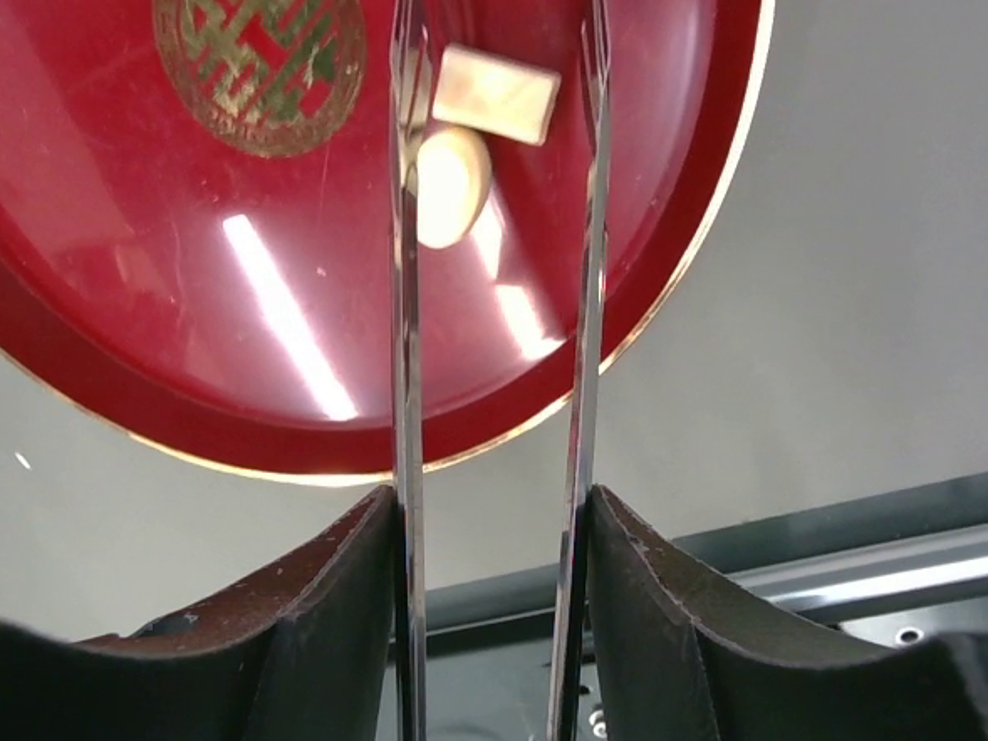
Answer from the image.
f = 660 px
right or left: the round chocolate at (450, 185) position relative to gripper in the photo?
Left.
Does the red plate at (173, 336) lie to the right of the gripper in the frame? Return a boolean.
False
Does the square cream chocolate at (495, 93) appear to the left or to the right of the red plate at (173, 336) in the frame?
Right.
